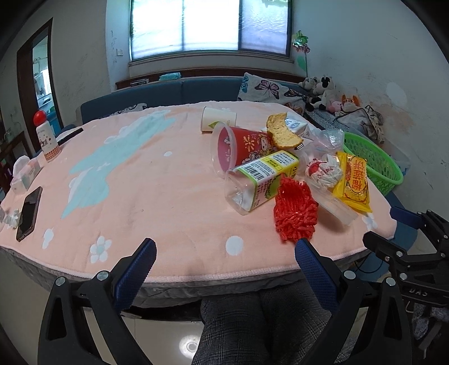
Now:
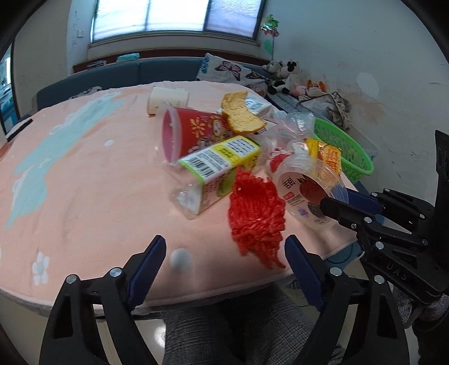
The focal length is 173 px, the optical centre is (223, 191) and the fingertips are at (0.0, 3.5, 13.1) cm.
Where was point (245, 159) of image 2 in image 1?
[287, 168]
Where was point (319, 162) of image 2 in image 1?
[347, 172]
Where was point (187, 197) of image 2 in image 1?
[242, 197]
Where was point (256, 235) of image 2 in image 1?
[293, 224]
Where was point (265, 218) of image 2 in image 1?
[301, 211]
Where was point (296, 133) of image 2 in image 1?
[329, 148]
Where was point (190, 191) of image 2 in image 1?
[245, 192]
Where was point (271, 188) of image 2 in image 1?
[306, 189]
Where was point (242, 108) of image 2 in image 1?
[283, 127]
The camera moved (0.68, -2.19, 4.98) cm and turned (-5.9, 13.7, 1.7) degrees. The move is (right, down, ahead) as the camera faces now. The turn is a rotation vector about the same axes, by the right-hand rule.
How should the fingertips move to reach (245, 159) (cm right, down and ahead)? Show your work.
In image 1: (287, 168)
Lens distortion: small
Corrected for the turn = (287, 168) rotated by (5.9, -13.7, -1.7) degrees = (243, 150)
Disparity in y = 150 − 159 = -9 px, too small to triangulate
Estimated depth ≈ 18.7 cm
Right of the camera = (x − centre x) × depth / focal length = (245 − 223) × 18.7 / 173 = 2.4 cm
Down from the camera = (y − centre y) × depth / focal length = (159 − 191) × 18.7 / 173 = -3.5 cm
From the fingertips = (right, down, depth) − fingertips = (2.4, -3.5, 18.7) − (0.0, 3.5, 13.1) = (2.4, -7.0, 5.6) cm
Would closing now pinch that exact spot? no
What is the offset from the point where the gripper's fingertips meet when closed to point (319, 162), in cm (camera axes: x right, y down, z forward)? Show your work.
In image 1: (347, 172)
Lens distortion: too large to triangulate
Estimated depth ≈ 14.8 cm
Right of the camera ≈ 9.3 cm
Down from the camera ≈ -2.7 cm
From the fingertips = (right, down, depth) − fingertips = (9.3, -2.7, 14.8) − (0.0, 3.5, 13.1) = (9.3, -6.2, 1.7) cm
Would closing now pinch that exact spot? no
